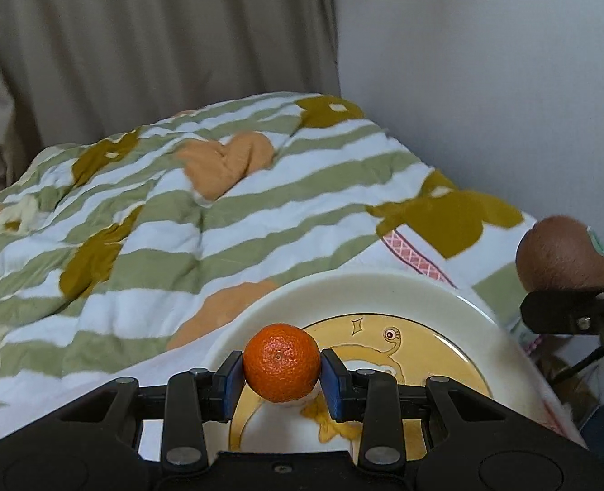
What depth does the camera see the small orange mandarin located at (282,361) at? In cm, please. Roughly 12.8 centimetres.
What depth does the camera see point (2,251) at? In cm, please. Roughly 54.9 centimetres.
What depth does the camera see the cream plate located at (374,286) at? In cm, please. Roughly 21.6 centimetres.
